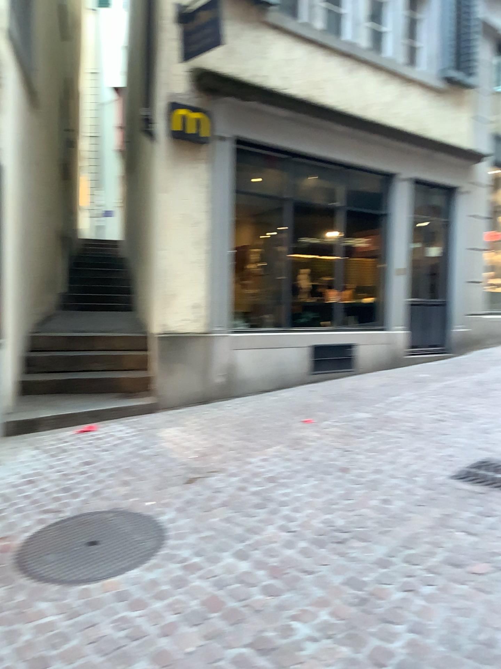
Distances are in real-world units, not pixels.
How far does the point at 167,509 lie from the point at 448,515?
1521 mm

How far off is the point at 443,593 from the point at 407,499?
941mm

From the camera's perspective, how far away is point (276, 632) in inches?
80.5

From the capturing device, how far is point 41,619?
2172 mm

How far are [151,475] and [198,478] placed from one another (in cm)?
32

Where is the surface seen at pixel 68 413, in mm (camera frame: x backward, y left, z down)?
(-4867, 1589, 749)

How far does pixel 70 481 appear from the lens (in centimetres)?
354

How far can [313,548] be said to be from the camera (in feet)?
8.60

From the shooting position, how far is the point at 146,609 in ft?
7.29

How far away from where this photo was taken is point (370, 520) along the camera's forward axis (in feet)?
9.48

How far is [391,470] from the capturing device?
11.7 feet

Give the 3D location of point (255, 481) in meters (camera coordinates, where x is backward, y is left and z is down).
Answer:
(-3.47, -0.04, 0.96)

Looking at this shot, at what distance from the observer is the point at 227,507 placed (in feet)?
10.2

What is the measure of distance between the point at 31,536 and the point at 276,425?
7.33 ft

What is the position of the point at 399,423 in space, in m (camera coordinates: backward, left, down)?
(-4.57, -1.23, 0.79)

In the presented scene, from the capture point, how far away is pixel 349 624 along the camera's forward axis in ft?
6.74

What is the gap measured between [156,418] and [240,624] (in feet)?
9.62
